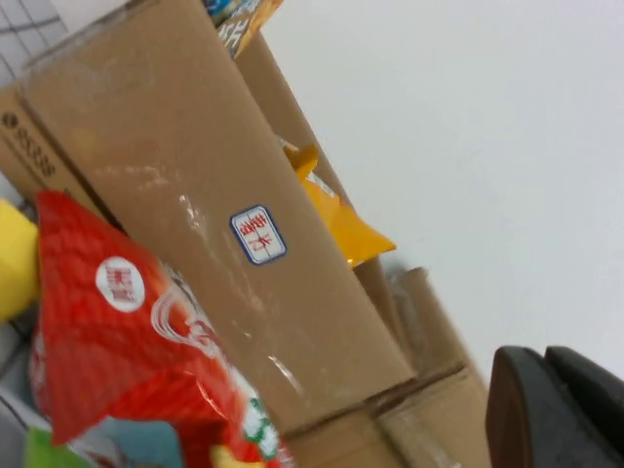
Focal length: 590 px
Query: distance from camera to the red bag located at x=107, y=331? [mm] Use a full sentence.
Result: In camera coordinates, the red bag located at x=107, y=331 has a depth of 239mm.
Query: Camera-to-point at x=562, y=220 range? [mm] Tell me briefly.
Result: The point at x=562, y=220 appears at a camera distance of 658mm.
Query: Which one is closer up, the point at x=540, y=320 or the point at x=164, y=193? Use a full sentence.
Result: Of the two, the point at x=540, y=320 and the point at x=164, y=193, the one nearest the camera is the point at x=164, y=193.
